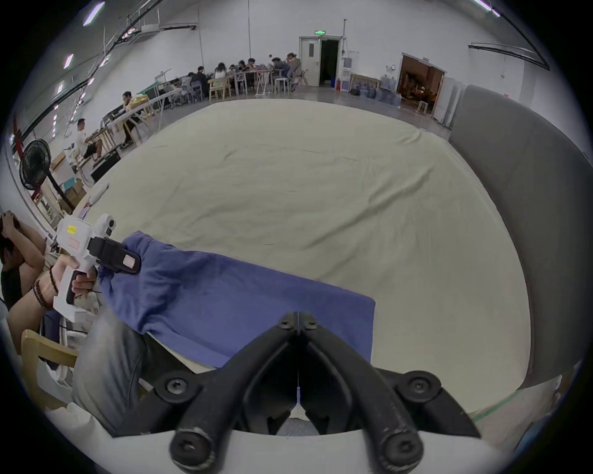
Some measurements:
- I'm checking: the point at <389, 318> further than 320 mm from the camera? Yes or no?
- no
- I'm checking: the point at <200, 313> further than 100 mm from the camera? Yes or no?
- yes
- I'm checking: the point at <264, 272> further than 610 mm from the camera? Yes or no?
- no
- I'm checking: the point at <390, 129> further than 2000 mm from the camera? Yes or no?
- no
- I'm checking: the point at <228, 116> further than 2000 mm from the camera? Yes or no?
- no
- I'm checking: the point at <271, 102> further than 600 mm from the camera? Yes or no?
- yes
